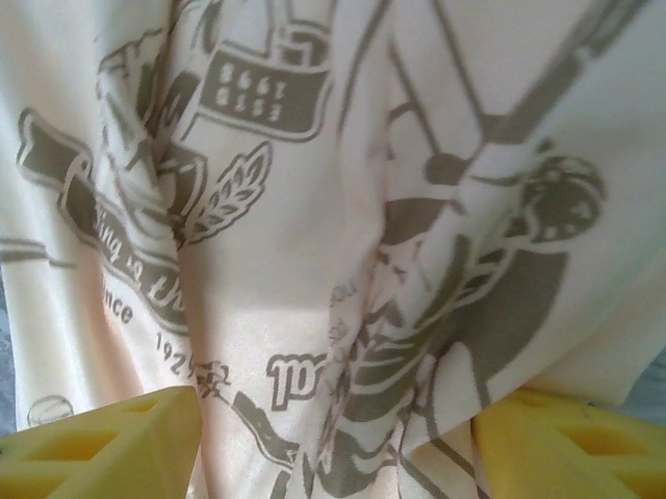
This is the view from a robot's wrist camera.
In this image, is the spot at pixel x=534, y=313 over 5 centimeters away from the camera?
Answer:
Yes
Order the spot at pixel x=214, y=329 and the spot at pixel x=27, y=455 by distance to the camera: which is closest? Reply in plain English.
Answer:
The nearer one is the spot at pixel x=27, y=455.
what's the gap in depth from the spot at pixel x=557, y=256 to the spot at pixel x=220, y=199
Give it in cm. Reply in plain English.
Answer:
2.3 centimeters more distance.
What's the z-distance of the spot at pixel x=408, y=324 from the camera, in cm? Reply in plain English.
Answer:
Around 7.7 centimeters.
